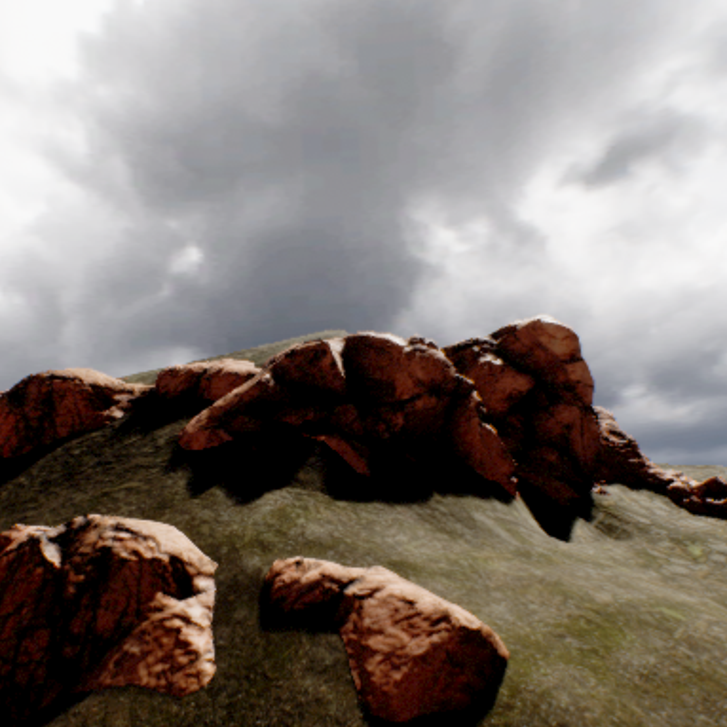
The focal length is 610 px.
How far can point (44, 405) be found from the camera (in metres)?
23.4

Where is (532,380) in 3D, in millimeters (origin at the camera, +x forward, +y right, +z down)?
(28885, 7627, 1016)

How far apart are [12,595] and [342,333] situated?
59.0 feet

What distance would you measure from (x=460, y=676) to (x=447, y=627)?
83 centimetres

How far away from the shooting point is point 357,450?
60.5 ft

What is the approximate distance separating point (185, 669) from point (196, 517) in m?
5.06

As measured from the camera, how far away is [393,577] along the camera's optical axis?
1235cm

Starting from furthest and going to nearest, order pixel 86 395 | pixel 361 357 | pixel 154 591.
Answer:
1. pixel 86 395
2. pixel 361 357
3. pixel 154 591

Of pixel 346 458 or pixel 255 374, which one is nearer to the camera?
pixel 346 458

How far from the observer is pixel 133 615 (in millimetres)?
11649

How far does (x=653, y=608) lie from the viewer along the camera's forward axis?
46.4ft

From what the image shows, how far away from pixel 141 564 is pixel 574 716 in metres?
8.77

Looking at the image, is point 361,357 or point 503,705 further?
point 361,357

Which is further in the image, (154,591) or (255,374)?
(255,374)

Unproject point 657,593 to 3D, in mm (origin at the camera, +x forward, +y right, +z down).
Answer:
(15884, 7501, 6022)

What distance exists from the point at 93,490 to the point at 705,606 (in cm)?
1768

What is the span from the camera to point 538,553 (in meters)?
17.1

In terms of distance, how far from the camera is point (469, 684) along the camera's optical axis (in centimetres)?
969

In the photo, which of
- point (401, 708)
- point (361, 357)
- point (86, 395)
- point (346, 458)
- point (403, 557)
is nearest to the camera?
point (401, 708)

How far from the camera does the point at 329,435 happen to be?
18913 millimetres

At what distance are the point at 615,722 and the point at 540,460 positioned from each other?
1794 centimetres

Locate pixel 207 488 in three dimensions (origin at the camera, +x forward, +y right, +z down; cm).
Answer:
(1666, -446, 365)

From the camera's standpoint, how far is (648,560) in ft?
66.0
